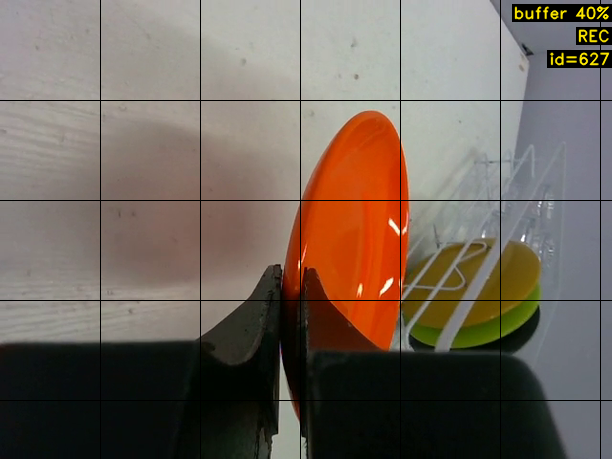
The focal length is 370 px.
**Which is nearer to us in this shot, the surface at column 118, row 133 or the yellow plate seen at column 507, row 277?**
I'd say the surface at column 118, row 133.

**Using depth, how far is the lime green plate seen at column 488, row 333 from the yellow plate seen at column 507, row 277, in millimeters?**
Roughly 57 millimetres.

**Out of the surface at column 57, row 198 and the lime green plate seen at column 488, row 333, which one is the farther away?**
I think the lime green plate seen at column 488, row 333.

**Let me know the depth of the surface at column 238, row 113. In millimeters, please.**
256 millimetres from the camera.

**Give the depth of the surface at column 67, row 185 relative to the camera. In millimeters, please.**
Roughly 188 millimetres.

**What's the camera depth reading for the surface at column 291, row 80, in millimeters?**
That's 286 millimetres.

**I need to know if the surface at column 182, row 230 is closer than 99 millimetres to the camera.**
No

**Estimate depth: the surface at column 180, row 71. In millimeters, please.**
The depth is 222 millimetres.

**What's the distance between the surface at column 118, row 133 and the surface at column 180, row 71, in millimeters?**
I get 54 millimetres.

